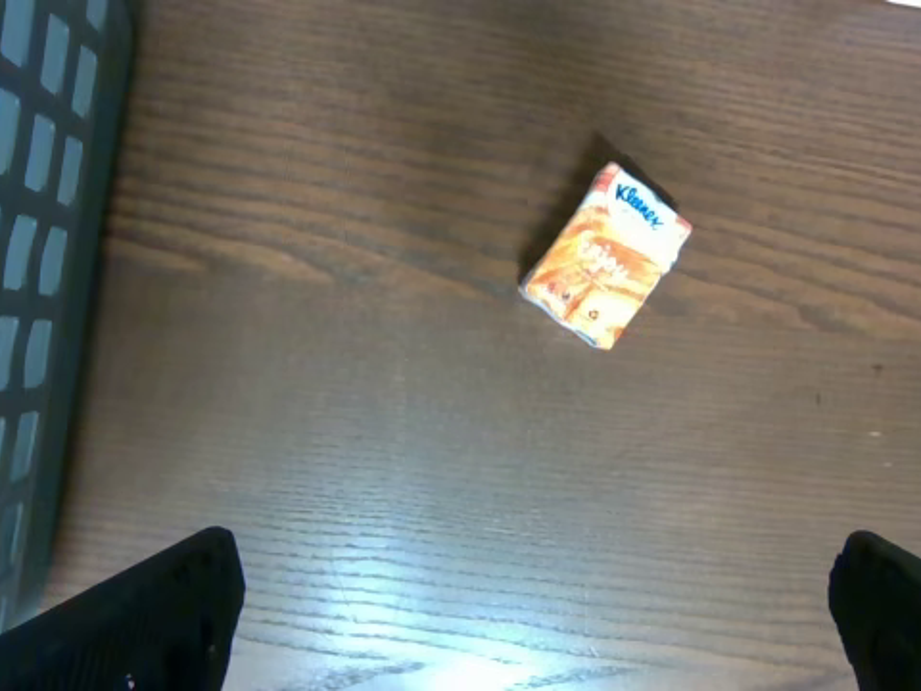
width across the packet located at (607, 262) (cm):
5.0
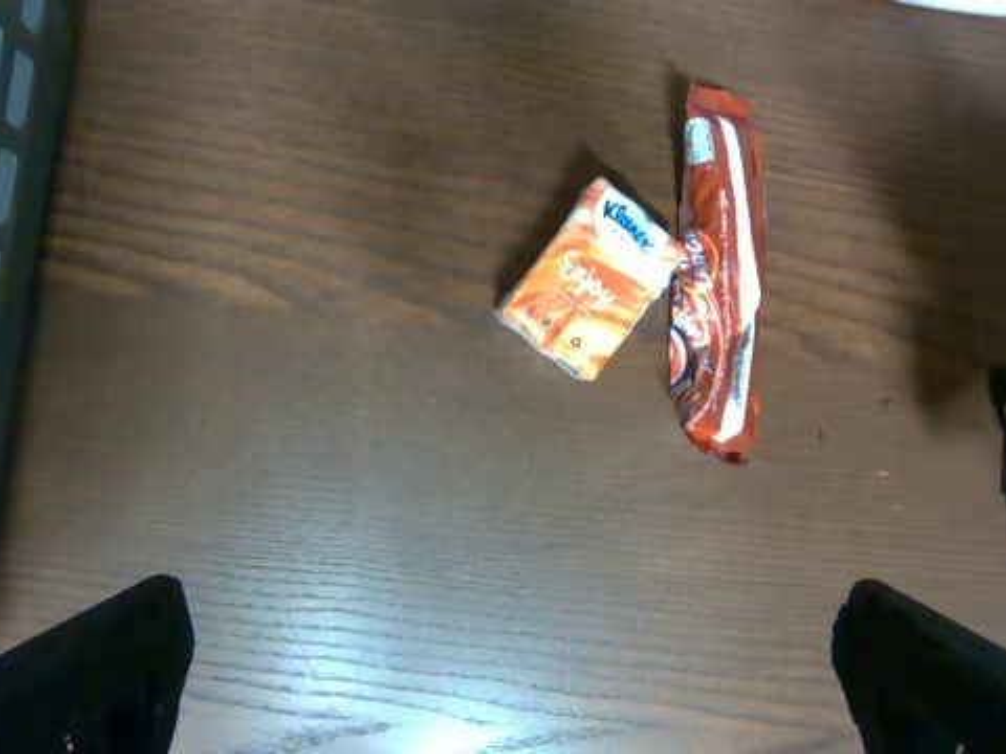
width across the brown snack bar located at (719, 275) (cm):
3.7
